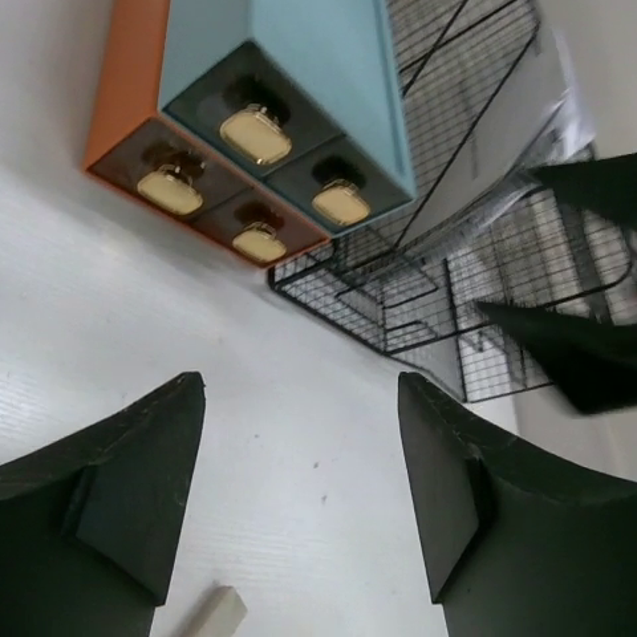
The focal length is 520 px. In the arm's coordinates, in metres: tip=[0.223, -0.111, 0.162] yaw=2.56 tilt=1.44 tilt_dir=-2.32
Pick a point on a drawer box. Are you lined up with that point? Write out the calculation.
Drawer box: pixel (276, 80)
Where the gripper would land if lowered vertically: (24, 465)
Error right in the image ≈ 0.019 m
Error up in the image ≈ 0.175 m
Image right, in the arm's axes = (cos(yaw), sin(yaw)) = (cos(2.56), sin(2.56)) = (-0.836, 0.549)
Image up, in the arm's axes = (-sin(yaw), cos(yaw)) = (-0.549, -0.836)
Move = error right * image right + error up * image up = 0.019 * (-0.836, 0.549) + 0.175 * (-0.549, -0.836) = (-0.112, -0.136) m
Goal = tip + move = (0.223, -0.111) + (-0.112, -0.136) = (0.111, -0.247) m
Length of the move = sqrt((-0.112)^2 + (-0.136)^2) = 0.176 m
Lined up (within 0.02 m)? 0.176 >= 0.02, so no
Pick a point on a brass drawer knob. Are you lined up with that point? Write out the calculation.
Brass drawer knob: pixel (258, 242)
Where the gripper would land if lowered vertically: (24, 465)
Error right in the image ≈ 0.103 m
Error up in the image ≈ 0.167 m
Image right, in the arm's axes = (cos(yaw), sin(yaw)) = (cos(2.56), sin(2.56)) = (-0.836, 0.549)
Image up, in the arm's axes = (-sin(yaw), cos(yaw)) = (-0.549, -0.836)
Move = error right * image right + error up * image up = 0.103 * (-0.836, 0.549) + 0.167 * (-0.549, -0.836) = (-0.178, -0.083) m
Goal = tip + move = (0.223, -0.111) + (-0.178, -0.083) = (0.045, -0.194) m
Length of the move = sqrt((-0.178)^2 + (-0.083)^2) = 0.196 m
Lined up (within 0.02 m)? 0.196 >= 0.02, so no
